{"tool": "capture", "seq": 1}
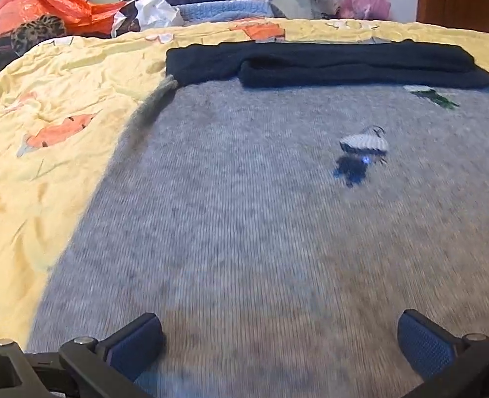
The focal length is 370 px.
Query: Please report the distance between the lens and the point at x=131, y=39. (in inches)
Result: 23.9
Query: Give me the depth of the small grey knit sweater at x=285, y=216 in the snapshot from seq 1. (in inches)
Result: 7.6
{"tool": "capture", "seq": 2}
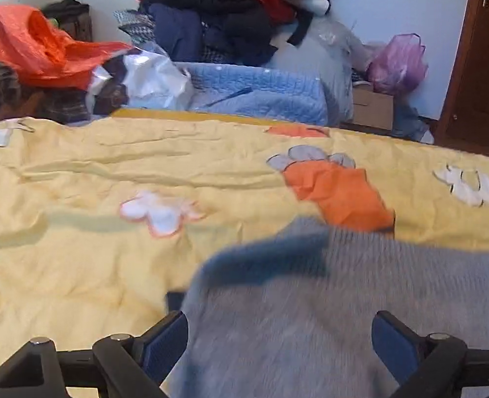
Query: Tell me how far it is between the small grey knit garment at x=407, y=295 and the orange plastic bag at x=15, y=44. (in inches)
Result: 27.5
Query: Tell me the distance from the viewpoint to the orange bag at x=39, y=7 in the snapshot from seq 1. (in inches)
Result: 30.7
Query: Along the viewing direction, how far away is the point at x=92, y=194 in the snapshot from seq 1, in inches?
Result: 8.6
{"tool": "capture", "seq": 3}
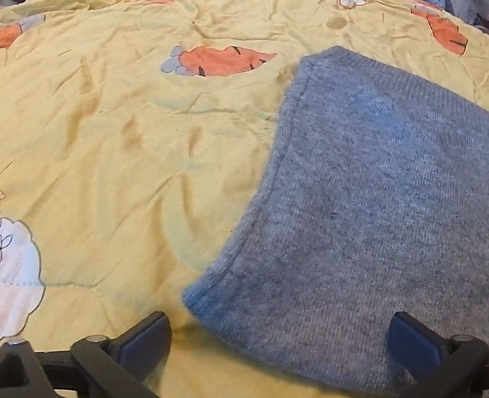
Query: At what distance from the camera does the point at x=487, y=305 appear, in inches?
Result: 5.8
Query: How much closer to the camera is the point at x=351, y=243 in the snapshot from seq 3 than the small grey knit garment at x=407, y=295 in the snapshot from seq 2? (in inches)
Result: 2.2
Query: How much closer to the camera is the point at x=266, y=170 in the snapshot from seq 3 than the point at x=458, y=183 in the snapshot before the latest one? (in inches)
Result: 7.0
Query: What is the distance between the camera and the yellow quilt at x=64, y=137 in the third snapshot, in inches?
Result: 8.3
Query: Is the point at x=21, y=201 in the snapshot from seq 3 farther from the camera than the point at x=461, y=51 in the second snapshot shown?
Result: no
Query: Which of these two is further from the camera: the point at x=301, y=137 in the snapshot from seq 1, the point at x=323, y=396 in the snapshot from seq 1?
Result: point at x=301, y=137 in the snapshot from seq 1
